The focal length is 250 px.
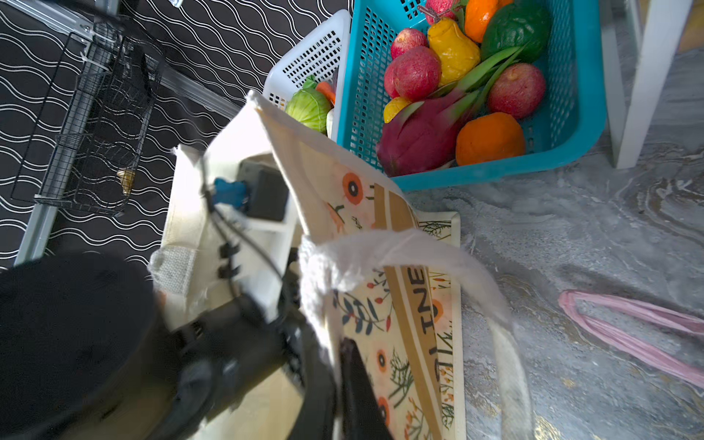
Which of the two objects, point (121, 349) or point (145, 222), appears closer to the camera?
point (121, 349)

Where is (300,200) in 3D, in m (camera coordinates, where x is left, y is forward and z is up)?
(0.016, 0.102, 0.005)

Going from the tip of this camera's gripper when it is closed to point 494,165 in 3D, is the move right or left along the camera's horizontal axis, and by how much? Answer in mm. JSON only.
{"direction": "right", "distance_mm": 132}

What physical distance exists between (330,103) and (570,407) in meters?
0.514

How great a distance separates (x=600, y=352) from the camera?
0.708ft

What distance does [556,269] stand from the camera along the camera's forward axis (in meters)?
0.246

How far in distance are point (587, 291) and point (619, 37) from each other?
0.241 metres

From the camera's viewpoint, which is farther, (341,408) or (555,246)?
(555,246)

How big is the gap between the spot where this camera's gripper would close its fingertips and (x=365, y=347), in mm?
30

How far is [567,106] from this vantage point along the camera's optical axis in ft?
0.673

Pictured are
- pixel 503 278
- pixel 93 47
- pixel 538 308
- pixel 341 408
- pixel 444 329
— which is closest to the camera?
pixel 341 408

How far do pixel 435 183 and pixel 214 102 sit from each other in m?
0.744

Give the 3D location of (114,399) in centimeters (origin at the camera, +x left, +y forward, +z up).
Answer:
(7.4, 8.1, -5.8)

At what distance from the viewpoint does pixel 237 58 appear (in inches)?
23.92

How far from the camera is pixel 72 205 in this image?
0.517 meters

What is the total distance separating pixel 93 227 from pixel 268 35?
0.559 m

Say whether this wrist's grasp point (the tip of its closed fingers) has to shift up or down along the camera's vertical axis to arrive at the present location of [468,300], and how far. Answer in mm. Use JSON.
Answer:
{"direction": "down", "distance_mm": 47}

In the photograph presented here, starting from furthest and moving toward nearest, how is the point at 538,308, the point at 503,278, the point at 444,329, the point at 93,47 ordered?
the point at 93,47 → the point at 444,329 → the point at 503,278 → the point at 538,308

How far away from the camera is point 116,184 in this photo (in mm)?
576

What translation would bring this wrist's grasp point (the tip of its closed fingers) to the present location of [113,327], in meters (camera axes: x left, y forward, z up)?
(0.074, -0.013, 0.015)

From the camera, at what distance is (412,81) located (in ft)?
1.023

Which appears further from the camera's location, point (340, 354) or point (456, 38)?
point (456, 38)

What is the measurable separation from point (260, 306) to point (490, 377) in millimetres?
257

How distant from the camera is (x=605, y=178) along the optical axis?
235 millimetres

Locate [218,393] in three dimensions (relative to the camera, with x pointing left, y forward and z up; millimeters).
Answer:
(69, 140, -97)

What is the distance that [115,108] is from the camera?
581mm

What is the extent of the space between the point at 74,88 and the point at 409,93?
710 millimetres
